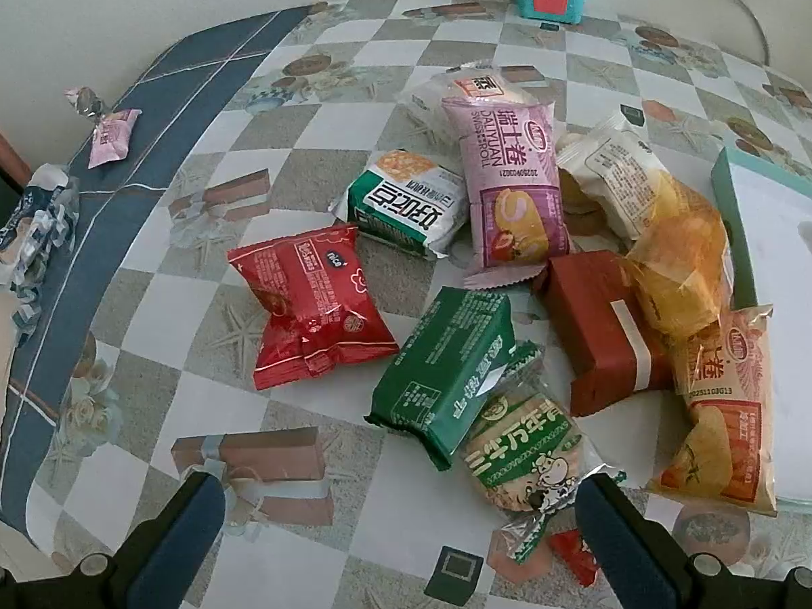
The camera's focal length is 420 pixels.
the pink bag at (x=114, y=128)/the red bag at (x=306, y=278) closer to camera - the red bag
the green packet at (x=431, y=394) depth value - 16 cm
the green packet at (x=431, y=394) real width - 4 cm
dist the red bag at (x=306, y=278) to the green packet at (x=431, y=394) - 8 cm
